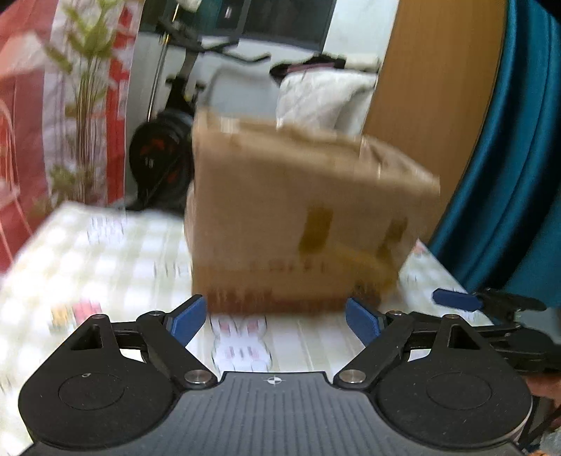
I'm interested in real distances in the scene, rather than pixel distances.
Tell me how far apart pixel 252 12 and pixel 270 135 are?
137.0 centimetres

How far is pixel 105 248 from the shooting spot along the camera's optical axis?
1.229 ft

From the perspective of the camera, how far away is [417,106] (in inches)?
21.67

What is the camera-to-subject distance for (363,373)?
0.063m

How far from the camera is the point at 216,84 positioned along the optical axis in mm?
1255

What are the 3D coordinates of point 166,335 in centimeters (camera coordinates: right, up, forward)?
(-3.8, -3.2, 8.0)

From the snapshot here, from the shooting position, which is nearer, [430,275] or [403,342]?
[403,342]

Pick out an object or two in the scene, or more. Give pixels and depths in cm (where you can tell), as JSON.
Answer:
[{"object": "white quilt", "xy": [323, 94], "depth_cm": 74.5}, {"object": "brown paper bag", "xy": [294, 218], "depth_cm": 24.1}, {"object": "exercise bike", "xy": [164, 140], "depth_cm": 111.7}, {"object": "teal curtain", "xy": [508, 158]}, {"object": "checked tablecloth", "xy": [105, 253], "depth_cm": 36.6}]

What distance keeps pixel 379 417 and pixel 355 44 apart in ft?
4.509

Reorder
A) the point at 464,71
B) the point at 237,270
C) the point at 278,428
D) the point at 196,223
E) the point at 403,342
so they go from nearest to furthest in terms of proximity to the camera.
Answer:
the point at 278,428 → the point at 403,342 → the point at 196,223 → the point at 237,270 → the point at 464,71

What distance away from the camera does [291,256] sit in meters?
0.269

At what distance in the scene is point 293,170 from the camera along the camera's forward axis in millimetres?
212

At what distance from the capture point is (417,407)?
0.046 m

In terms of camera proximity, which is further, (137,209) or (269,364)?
(137,209)

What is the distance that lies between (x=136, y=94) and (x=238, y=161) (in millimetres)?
1447

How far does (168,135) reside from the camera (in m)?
1.101

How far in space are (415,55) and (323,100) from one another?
331 millimetres

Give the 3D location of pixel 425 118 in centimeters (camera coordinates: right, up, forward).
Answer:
(37.4, 31.1, 56.0)
